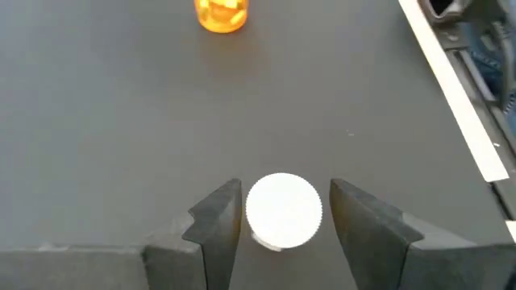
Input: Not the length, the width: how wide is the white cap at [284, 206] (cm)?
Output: 2.7 centimetres.
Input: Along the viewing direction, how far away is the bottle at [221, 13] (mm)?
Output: 186 millimetres.
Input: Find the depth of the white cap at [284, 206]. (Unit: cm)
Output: 9.3 centimetres.
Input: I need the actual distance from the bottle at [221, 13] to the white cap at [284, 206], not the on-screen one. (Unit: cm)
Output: 15.4 centimetres.
